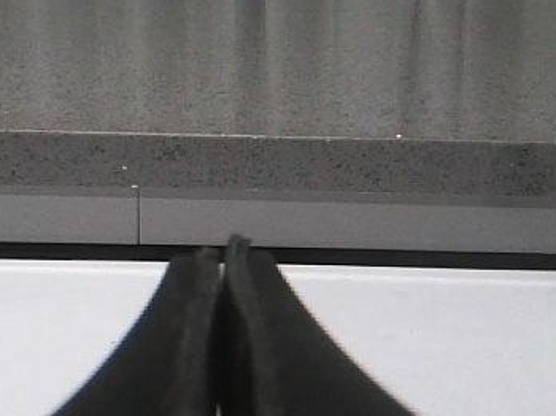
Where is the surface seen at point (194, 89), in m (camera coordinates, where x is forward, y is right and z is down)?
(0.603, -0.065, -0.093)

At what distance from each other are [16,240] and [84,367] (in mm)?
148

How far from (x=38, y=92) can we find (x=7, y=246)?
0.119 meters

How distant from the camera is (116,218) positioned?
54.3 centimetres

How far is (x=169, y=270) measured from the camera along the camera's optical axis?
0.112 metres

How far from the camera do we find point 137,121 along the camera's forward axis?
20.69 inches

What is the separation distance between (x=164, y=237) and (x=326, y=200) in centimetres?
11.7

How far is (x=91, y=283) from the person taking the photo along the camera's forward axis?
1.704ft

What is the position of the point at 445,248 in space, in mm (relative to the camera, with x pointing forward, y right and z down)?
(567, 117, 28)

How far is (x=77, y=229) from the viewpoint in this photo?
545 mm

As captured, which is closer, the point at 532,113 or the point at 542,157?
the point at 542,157

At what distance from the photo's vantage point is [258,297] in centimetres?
10.2

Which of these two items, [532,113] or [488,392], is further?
[532,113]

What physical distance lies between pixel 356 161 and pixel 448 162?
60mm

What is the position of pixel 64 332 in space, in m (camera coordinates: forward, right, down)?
(0.468, -0.127, 0.074)

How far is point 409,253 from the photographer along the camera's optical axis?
1.872ft

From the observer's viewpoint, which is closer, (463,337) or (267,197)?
(463,337)

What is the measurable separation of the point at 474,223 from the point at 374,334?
0.407ft

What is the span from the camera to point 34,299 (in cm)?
49.7

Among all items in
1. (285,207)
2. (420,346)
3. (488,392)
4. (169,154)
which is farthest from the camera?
(285,207)

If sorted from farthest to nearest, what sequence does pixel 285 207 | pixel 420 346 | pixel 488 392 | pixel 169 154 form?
pixel 285 207, pixel 169 154, pixel 420 346, pixel 488 392

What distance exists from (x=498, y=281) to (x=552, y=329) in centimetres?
5.8

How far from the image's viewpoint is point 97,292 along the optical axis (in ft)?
1.666
